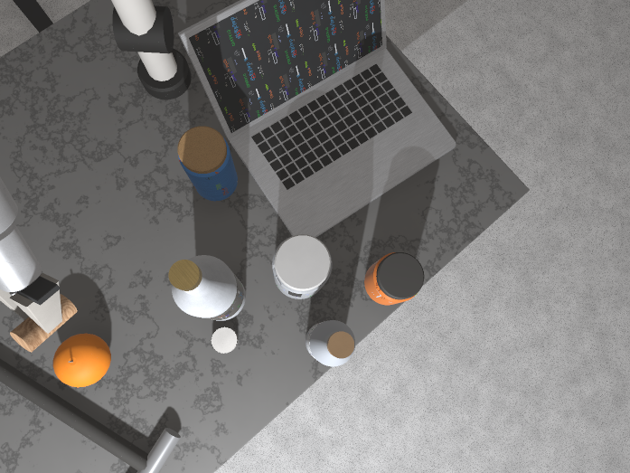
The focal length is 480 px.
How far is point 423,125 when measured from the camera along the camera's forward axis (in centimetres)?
83.7

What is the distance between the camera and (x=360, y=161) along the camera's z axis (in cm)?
81.6

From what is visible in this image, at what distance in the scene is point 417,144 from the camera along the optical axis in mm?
830

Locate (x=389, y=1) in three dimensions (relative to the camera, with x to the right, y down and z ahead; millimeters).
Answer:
(266, -840, 1703)

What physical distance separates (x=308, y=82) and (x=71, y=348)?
0.555m

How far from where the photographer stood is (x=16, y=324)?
29.13 inches

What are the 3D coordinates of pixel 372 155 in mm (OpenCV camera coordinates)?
(100, -140, 820)

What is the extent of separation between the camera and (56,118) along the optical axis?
0.809m

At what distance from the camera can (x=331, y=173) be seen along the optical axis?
0.809m

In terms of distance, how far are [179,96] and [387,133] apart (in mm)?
366

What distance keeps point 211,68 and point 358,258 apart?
0.373 m

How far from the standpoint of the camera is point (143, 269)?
76.8 cm

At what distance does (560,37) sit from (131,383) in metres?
1.801

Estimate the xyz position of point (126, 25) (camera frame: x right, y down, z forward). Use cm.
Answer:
(-25.9, -29.0, 66.0)

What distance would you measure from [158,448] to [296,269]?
0.333 m

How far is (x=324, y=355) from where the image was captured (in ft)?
1.964

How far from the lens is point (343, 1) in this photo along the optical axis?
2.433 ft

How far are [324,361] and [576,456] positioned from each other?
123.8 centimetres
